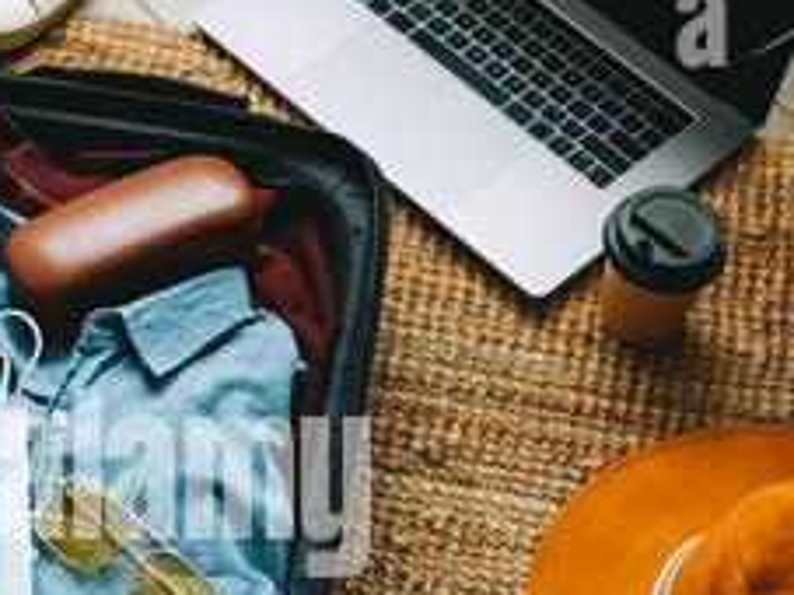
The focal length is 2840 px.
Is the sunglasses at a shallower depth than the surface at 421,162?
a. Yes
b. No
a
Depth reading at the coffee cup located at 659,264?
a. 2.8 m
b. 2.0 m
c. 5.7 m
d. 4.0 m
b
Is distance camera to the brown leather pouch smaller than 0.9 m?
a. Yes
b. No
b
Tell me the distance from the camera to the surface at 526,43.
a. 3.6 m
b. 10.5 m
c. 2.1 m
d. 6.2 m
c
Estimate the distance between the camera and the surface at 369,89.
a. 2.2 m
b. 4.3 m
a
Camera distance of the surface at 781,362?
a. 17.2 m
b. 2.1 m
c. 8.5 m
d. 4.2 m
b
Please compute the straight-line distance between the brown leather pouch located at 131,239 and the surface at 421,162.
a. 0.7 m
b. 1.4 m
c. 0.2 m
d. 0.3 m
d
